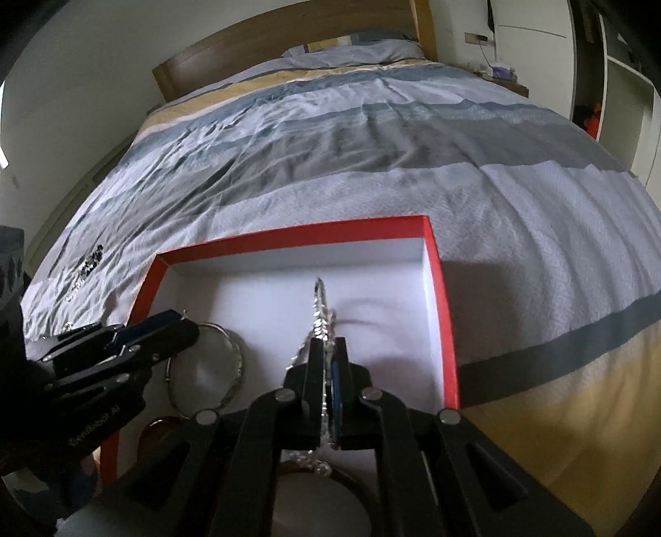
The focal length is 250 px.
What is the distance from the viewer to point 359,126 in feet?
1.025

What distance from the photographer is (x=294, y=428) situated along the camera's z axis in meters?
0.068

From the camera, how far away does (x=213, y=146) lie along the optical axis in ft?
1.433

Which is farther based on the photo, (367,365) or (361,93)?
(361,93)

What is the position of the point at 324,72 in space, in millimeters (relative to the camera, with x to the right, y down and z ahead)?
(-11, -912, 856)

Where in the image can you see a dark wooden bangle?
(348, 481)

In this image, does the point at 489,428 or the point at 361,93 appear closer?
the point at 489,428

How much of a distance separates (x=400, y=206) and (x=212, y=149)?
0.425m

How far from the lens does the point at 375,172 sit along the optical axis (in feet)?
0.718

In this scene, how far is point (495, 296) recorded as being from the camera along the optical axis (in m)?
0.127

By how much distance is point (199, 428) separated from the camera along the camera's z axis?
0.192 feet

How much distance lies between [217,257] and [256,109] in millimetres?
645

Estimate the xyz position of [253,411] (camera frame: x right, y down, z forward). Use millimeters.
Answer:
(-22, 41, 68)

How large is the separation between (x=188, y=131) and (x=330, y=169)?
0.779m

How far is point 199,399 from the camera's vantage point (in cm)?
13.6

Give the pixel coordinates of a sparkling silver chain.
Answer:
(320, 306)

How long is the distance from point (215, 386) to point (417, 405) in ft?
0.392

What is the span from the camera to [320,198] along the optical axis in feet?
0.707

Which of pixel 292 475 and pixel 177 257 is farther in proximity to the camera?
pixel 177 257
